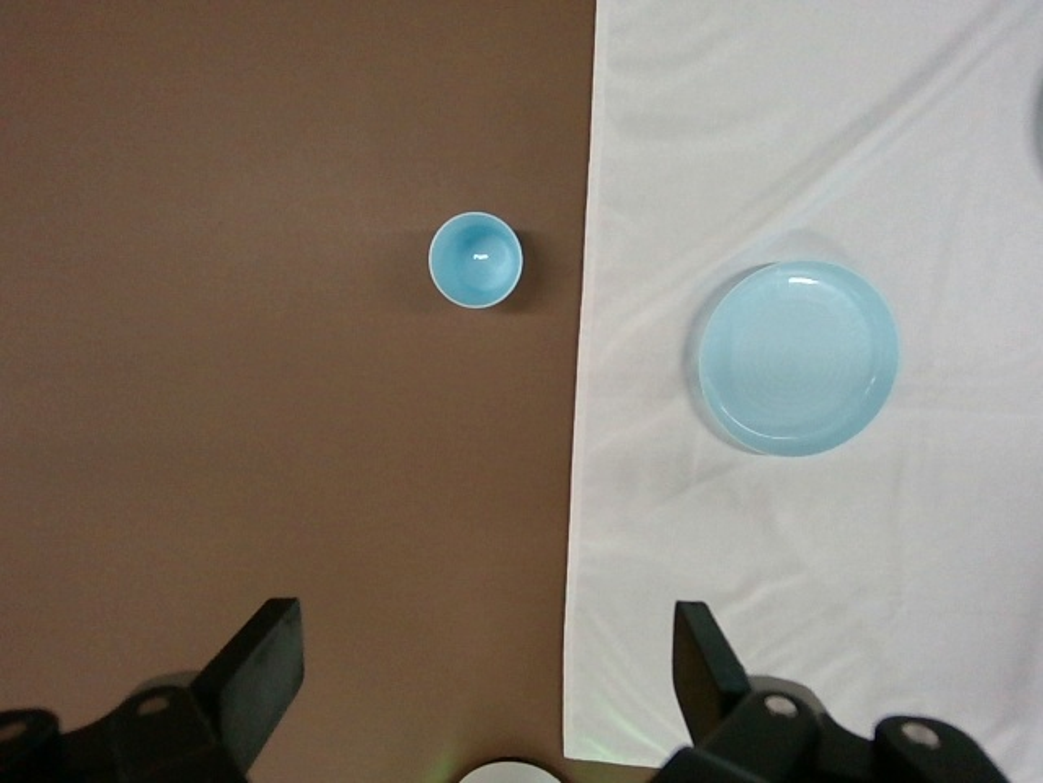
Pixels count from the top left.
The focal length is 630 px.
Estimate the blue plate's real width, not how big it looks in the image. About 19 centimetres.
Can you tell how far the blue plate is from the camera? About 59 centimetres.
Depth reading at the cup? About 59 centimetres.
